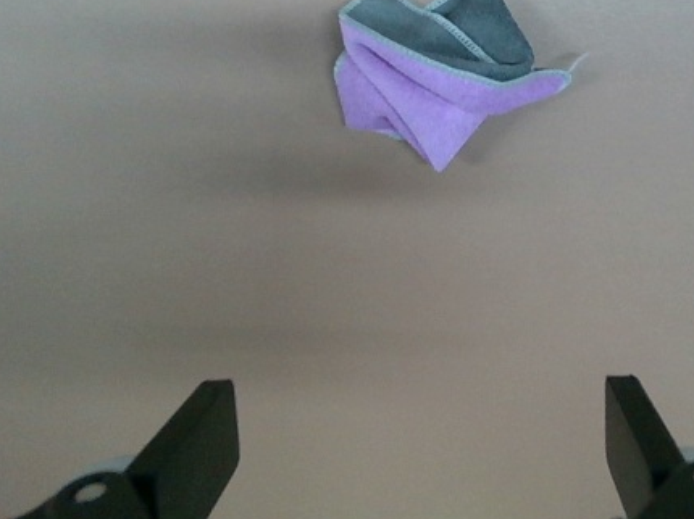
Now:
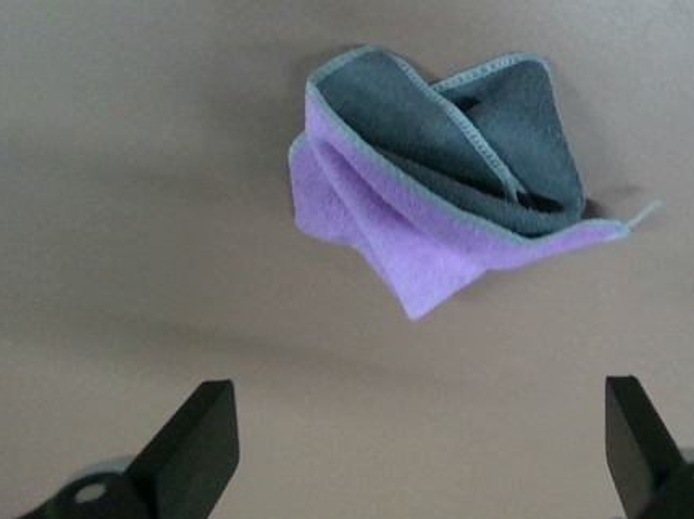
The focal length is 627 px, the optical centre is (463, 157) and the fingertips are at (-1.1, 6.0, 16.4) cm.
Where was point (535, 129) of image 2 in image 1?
[493, 17]
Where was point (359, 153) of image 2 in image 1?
[381, 44]
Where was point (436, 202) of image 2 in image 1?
[436, 65]
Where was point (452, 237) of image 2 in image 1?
[451, 90]
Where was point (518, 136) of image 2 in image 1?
[483, 24]
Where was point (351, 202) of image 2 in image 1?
[381, 85]
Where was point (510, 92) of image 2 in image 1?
out of view
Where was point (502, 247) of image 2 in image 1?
[485, 91]
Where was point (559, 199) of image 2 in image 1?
[517, 59]
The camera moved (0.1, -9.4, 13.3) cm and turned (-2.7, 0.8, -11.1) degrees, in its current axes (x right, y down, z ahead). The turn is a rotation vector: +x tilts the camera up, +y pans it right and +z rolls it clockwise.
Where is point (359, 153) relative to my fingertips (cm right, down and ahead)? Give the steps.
In image 1: (381, 44)
Lens distortion: small
Corrected for the turn = (381, 44) rotated by (2.7, -0.8, 11.1) degrees = (398, -2)
Shift in y = -2 - 153 = -155 px
Pixels from centre = -2 - 157 = -159 px
Depth = (focal length · move down - pixels from centre · move ahead) / shift = (627 · (-9.4) - (-159) · 13.3) / (-155) = (-5893.8 - (-2114.7)) / (-155) = -3779.1 / (-155) = 24.4 cm
Right of the camera = (x - centre x) · depth / focal length = (359 - 463) · 24.4 / 627 = -4.0 cm
Down from the camera = (y - centre y) · depth / focal length = (153 - 157) · 24.4 / 627 = -0.2 cm
From the fingertips = (right, down, depth) - fingertips = (-4.0, -0.2, 24.4) - (-1.1, 6.0, 16.4) = (-2.9, -6.2, 8.0) cm
Between the fingers? no
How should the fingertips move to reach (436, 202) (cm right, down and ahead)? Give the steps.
In image 1: (436, 65)
Lens distortion: small
Corrected for the turn = (436, 65) rotated by (2.7, -0.8, 11.1) degrees = (448, 30)
Shift in y = 30 - 202 = -172 px
Pixels from centre = 30 - 157 = -127 px
Depth = (focal length · move down - pixels from centre · move ahead) / shift = (627 · (-9.4) - (-127) · 13.3) / (-172) = (-5893.8 - (-1689.1)) / (-172) = -4204.7 / (-172) = 24.4 cm
Right of the camera = (x - centre x) · depth / focal length = (436 - 463) · 24.4 / 627 = -1.1 cm
Down from the camera = (y - centre y) · depth / focal length = (202 - 157) · 24.4 / 627 = 1.8 cm
From the fingertips = (right, down, depth) - fingertips = (-1.1, 1.8, 24.4) - (-1.1, 6.0, 16.4) = (0.0, -4.2, 8.0) cm
Between the fingers? no
